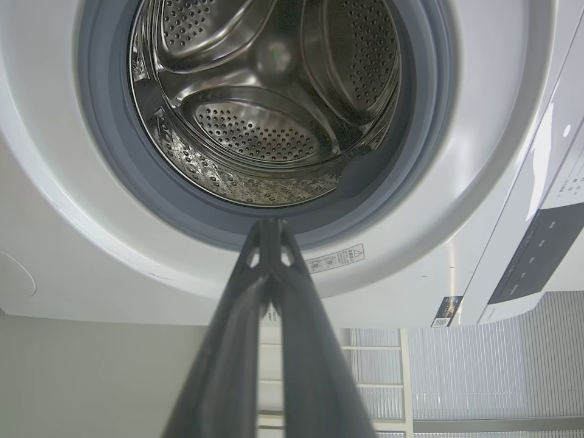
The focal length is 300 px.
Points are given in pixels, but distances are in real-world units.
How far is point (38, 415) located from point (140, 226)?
0.524 m

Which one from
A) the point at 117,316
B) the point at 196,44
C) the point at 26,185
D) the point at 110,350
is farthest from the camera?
the point at 110,350

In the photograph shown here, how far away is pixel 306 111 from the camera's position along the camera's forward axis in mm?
666

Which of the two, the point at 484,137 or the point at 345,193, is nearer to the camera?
the point at 484,137

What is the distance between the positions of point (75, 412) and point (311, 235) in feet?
2.386

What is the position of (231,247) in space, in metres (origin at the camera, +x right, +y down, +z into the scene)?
(-0.078, 0.037, 0.376)

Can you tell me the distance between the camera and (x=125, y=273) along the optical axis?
380 millimetres

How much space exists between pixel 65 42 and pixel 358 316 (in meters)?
0.452

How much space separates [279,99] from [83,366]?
30.52 inches

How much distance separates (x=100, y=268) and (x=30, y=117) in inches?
7.75

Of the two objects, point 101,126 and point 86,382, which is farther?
point 86,382

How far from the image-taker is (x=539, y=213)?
0.333 metres

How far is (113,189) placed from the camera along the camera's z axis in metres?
0.330

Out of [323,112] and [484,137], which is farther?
[323,112]

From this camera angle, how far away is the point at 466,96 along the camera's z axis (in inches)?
10.61

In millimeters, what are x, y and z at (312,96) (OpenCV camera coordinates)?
(44, -267, 644)

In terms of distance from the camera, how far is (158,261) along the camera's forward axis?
388 mm

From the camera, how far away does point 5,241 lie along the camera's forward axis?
35.4cm

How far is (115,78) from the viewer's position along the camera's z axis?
28.5 cm

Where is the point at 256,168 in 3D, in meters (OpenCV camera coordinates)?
(-0.090, -0.125, 0.734)

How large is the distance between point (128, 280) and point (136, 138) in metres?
0.188

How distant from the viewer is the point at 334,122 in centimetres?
67.3

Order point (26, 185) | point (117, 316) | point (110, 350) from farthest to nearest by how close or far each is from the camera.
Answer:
point (110, 350) → point (117, 316) → point (26, 185)
